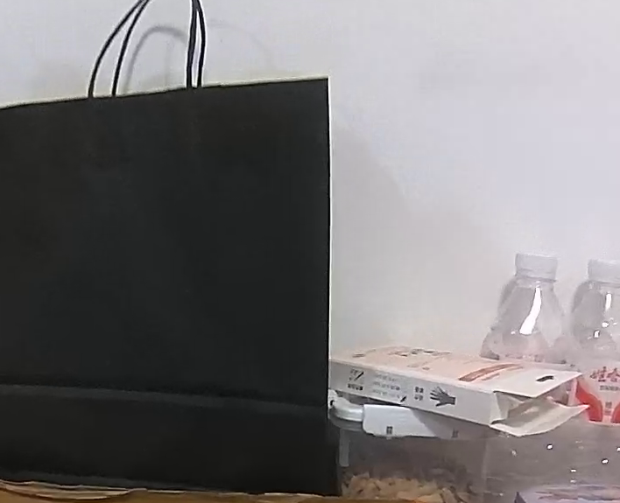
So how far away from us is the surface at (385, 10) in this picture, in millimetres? 505
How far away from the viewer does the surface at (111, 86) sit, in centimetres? 51.7
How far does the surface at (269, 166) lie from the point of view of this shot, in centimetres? 39.3
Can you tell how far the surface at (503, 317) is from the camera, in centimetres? 49.2
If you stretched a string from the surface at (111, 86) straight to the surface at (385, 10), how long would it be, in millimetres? 230
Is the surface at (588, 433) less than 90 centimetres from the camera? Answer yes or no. yes
